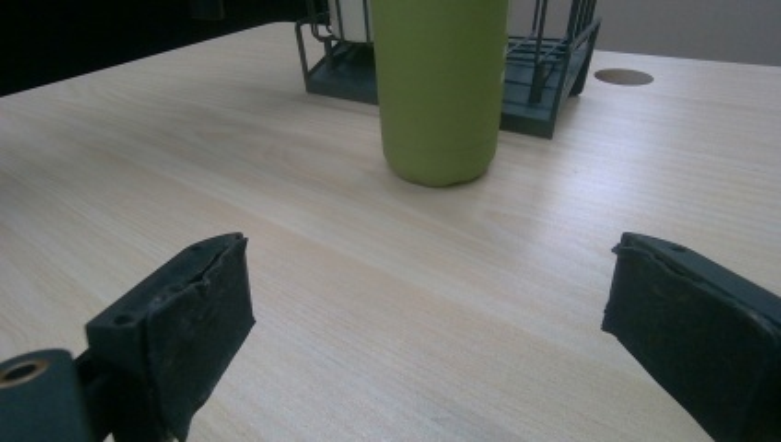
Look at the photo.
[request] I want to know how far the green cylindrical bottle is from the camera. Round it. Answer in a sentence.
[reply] I'd say 20 centimetres.
